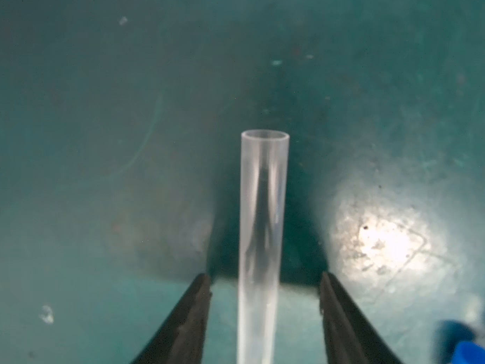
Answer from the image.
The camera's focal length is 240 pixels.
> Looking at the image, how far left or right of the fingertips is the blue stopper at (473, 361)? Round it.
8 cm right
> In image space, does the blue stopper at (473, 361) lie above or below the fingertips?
Below
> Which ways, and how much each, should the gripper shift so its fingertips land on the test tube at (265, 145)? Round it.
0 cm left, 6 cm up, 1 cm forward
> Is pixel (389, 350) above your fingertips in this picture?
No
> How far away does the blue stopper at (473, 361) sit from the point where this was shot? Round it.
About 9 cm
